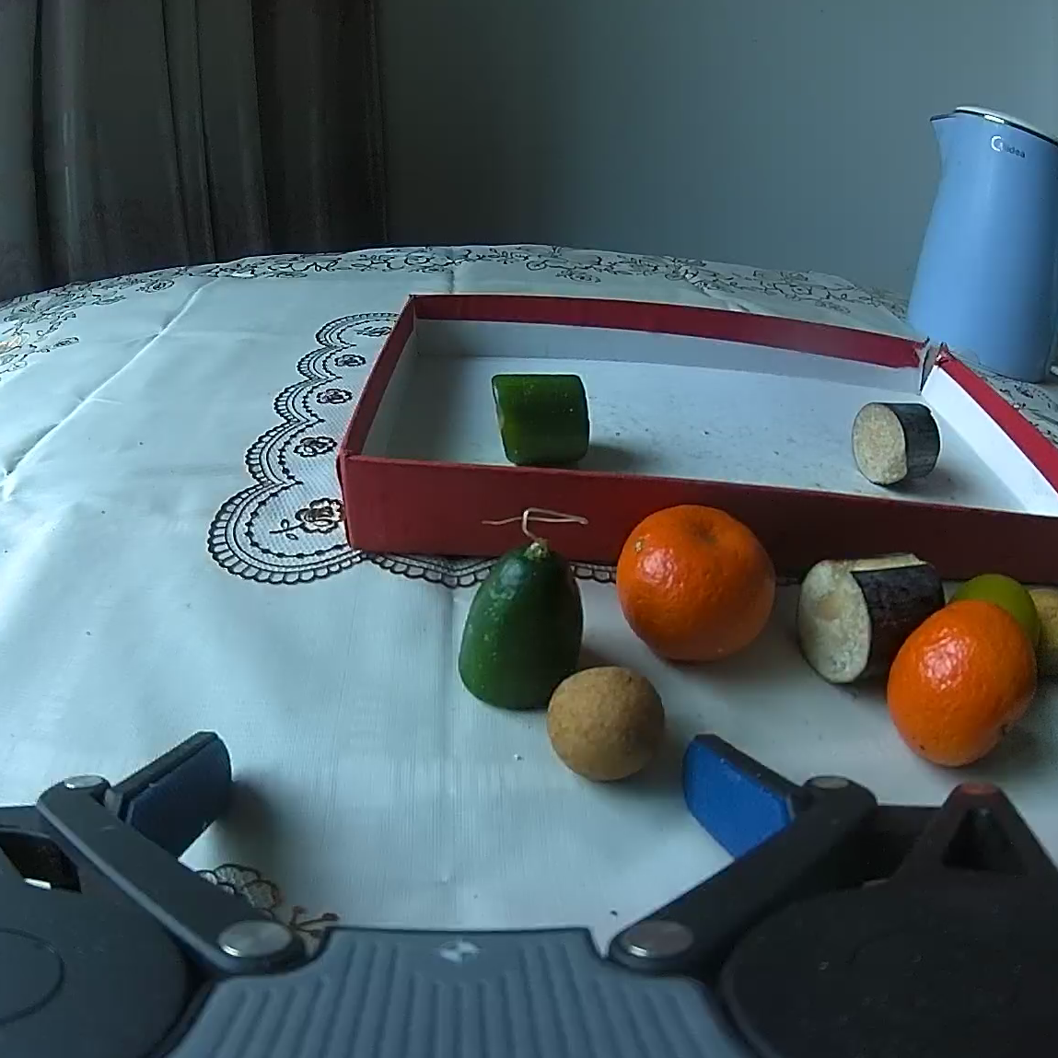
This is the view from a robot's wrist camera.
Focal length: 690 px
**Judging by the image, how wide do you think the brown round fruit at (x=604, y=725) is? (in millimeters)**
27 millimeters.

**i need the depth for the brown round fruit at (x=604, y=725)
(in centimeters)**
14.3 centimeters.

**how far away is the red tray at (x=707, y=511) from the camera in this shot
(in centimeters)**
18.2 centimeters.

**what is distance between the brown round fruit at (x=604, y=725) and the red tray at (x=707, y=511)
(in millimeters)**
73 millimeters.

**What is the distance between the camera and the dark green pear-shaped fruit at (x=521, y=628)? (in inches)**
6.3 inches.

